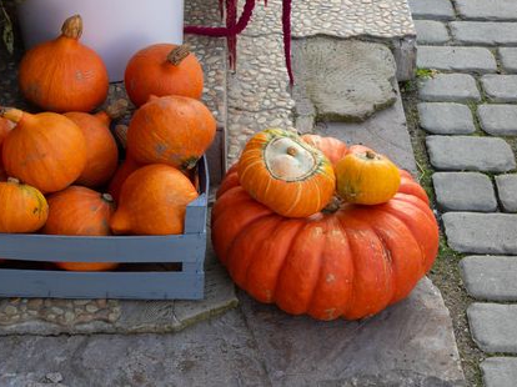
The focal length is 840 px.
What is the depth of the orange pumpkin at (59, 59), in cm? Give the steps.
Edge pixels: (72, 15), (71, 112)
Actual size ≈ 25.6 cm
Size in the image = sqrt((72 - 71)^2 + (112 - 15)^2) = 97 px
Depth = focal length * actual size / size in the image = 840 * 25.6 / 97 = 221.7 cm
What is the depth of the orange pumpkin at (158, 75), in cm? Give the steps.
Edge pixels: (124, 76), (203, 76)
Actual size ≈ 21.4 cm
Size in the image = 203 - 124 = 79 px
Depth = focal length * actual size / size in the image = 840 * 21.4 / 79 = 227.5 cm
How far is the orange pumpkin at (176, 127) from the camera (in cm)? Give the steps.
Edge pixels: (126, 131), (216, 131)
Actual size ≈ 22.1 cm
Size in the image = 216 - 126 = 90 px
Depth = focal length * actual size / size in the image = 840 * 22.1 / 90 = 206.3 cm
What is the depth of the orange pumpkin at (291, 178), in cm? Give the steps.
Edge pixels: (244, 146), (330, 200)
Actual size ≈ 24.7 cm
Size in the image = sqrt((330 - 244)^2 + (200 - 146)^2) = 102 px
Depth = focal length * actual size / size in the image = 840 * 24.7 / 102 = 203.4 cm
